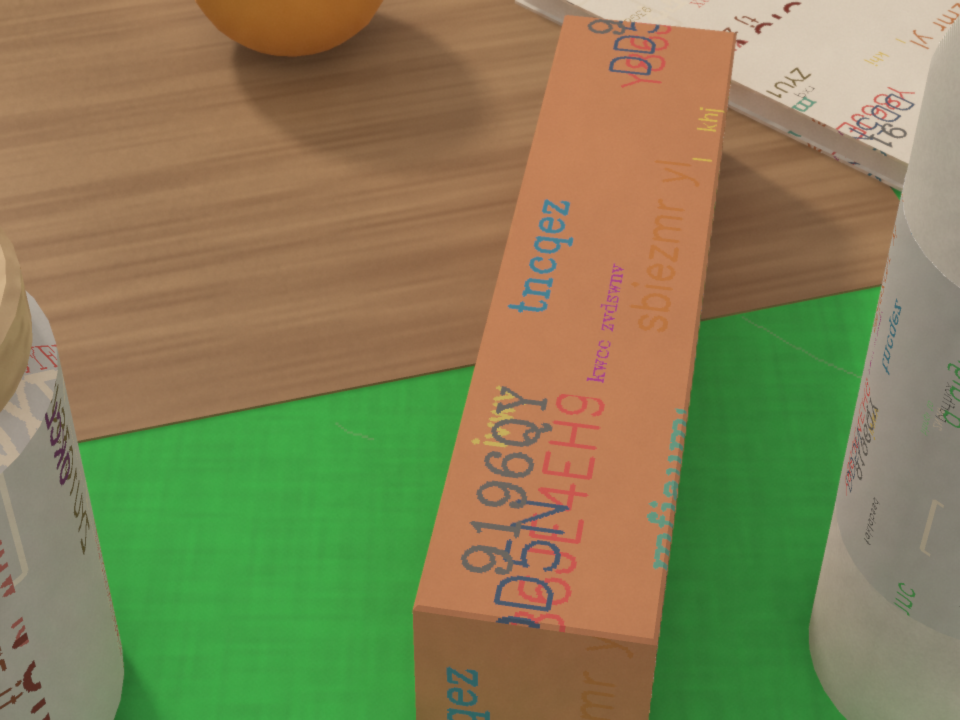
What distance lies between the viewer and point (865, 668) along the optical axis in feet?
1.128

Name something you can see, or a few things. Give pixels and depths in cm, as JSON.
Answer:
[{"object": "box", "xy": [580, 391], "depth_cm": 36.7}]

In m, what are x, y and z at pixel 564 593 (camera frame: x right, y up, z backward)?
(0.015, -0.043, -0.330)

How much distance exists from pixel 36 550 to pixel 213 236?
0.572ft

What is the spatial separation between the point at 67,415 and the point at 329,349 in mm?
131

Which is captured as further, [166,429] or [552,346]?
[166,429]

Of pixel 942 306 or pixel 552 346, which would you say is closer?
pixel 942 306

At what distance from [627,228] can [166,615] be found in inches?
5.20

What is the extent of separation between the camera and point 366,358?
429 millimetres

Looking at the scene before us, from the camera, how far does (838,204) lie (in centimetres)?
47.2

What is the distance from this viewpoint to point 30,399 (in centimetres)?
29.0

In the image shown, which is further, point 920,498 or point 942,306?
point 920,498

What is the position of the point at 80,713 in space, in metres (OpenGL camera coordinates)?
(-0.074, -0.065, -0.332)

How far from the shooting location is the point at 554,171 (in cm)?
41.9

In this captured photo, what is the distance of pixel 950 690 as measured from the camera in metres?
0.332

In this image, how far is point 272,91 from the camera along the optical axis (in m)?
0.507

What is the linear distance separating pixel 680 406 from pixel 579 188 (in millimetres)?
73

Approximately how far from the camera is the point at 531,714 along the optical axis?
34.4cm
